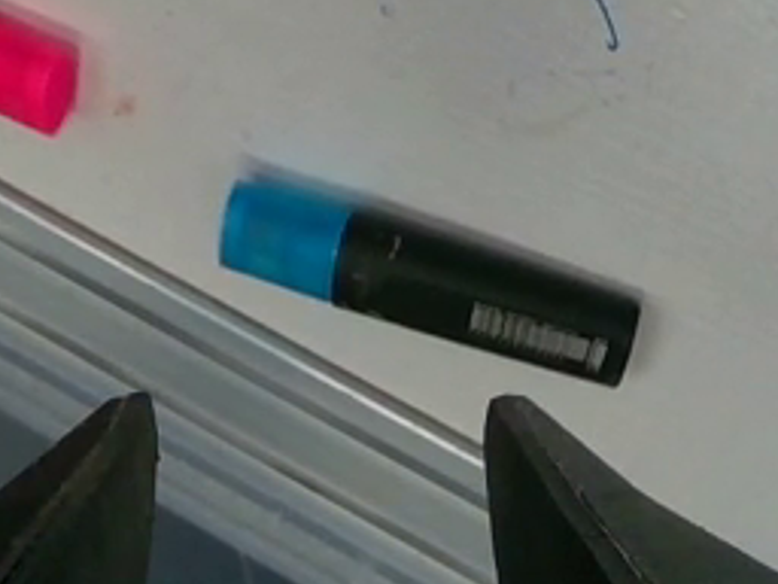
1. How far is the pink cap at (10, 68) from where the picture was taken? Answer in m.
Around 0.312m.
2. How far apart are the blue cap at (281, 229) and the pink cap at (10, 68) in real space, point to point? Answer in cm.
My estimate is 8.3cm.
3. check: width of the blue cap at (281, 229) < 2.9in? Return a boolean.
True
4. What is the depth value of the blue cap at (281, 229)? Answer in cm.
It's 30.2cm away.
